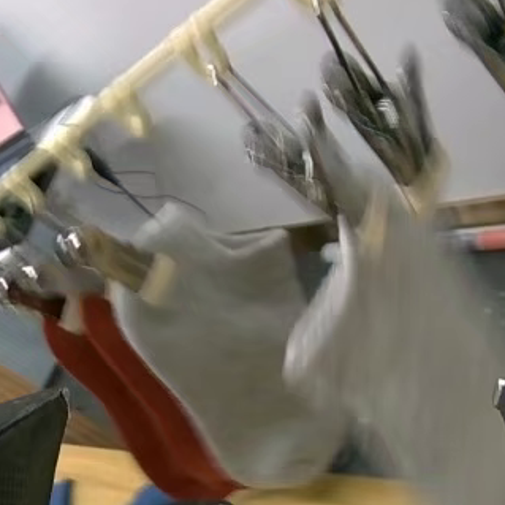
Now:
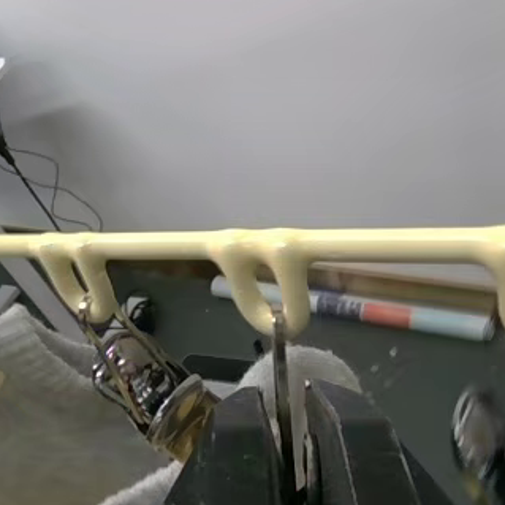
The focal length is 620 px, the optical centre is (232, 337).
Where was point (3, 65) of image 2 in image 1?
[91, 101]
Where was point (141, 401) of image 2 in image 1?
moved
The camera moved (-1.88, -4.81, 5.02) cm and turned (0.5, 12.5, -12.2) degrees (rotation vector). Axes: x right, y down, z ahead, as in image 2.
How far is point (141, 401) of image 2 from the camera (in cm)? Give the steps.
Match in image 1: it moved, so can't triangulate
Depth ≈ 11.6 cm
